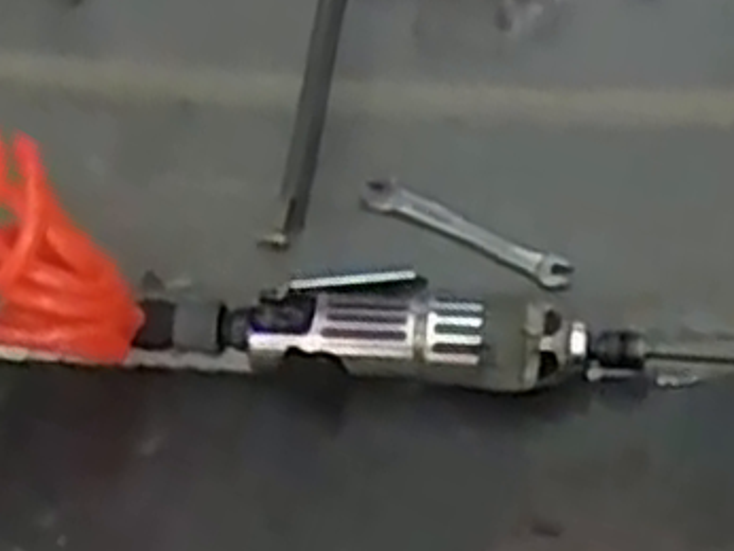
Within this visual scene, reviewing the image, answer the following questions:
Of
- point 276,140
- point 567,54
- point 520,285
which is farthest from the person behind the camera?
point 567,54

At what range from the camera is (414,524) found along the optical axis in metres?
0.62

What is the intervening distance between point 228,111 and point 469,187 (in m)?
0.17

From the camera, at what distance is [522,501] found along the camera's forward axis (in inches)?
23.86

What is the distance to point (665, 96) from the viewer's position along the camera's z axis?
2.715ft

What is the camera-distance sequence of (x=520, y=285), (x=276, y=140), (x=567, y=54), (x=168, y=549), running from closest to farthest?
(x=168, y=549) < (x=520, y=285) < (x=276, y=140) < (x=567, y=54)

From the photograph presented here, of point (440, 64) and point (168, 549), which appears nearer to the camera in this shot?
point (168, 549)

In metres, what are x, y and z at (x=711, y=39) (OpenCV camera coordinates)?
(0.214, -0.147, 0.889)

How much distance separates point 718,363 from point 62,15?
48.5cm

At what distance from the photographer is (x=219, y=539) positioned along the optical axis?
2.120 feet

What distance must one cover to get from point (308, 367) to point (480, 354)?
8.8cm

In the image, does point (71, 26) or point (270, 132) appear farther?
point (71, 26)

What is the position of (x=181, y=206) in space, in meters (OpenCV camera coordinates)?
(-0.100, -0.037, 0.795)

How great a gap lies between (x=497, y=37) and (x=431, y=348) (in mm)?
293

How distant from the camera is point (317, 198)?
0.80 metres

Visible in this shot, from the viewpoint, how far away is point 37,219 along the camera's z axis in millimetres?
581

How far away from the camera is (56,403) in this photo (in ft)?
2.33

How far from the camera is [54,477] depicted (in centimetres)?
67.8

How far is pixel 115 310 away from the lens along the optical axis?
642 millimetres

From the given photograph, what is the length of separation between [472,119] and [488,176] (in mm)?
66

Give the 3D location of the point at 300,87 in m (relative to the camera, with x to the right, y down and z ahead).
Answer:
(-0.039, -0.111, 0.860)

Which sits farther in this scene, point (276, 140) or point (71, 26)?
point (71, 26)

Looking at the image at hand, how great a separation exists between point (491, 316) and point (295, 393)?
0.10 m
